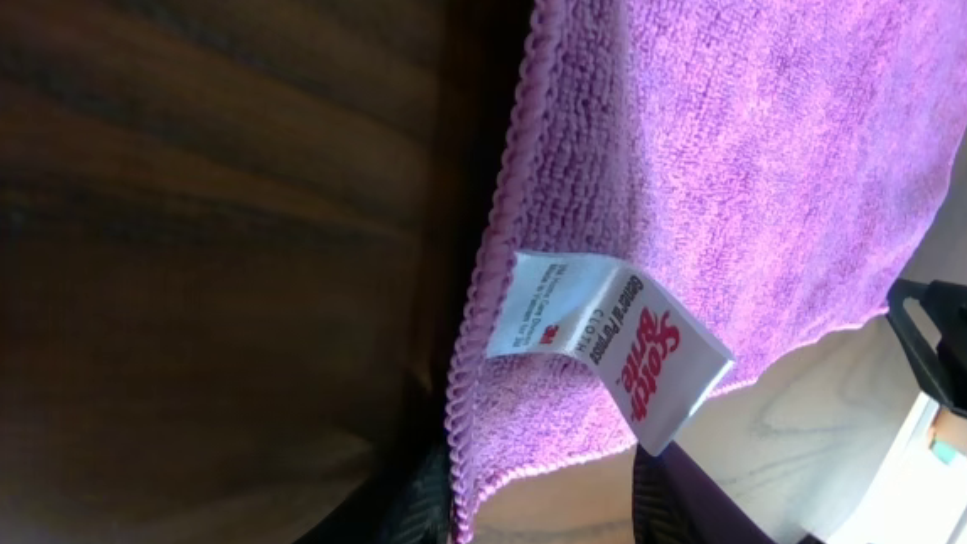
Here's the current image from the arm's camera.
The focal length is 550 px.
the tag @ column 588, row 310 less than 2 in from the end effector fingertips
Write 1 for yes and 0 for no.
1
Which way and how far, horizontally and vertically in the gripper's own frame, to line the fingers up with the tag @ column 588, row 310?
0.9 cm right / 2.3 cm up
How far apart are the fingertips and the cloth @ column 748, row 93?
8.6 cm
